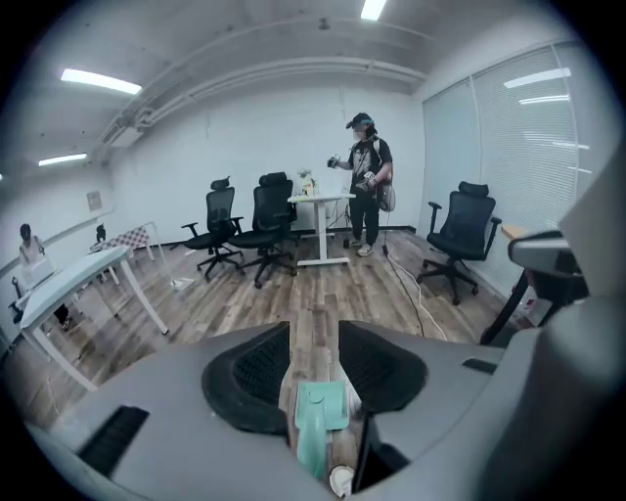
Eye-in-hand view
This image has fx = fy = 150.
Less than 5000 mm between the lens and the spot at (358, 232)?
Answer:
Yes.
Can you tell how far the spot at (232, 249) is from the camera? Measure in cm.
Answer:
Approx. 233.2 cm.
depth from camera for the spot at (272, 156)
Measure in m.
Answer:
Approx. 2.158 m.
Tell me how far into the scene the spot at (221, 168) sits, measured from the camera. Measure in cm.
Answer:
Approx. 219.4 cm.
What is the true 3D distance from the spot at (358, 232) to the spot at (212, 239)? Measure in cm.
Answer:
Approx. 191.9 cm.
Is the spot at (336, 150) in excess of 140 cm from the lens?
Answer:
Yes.
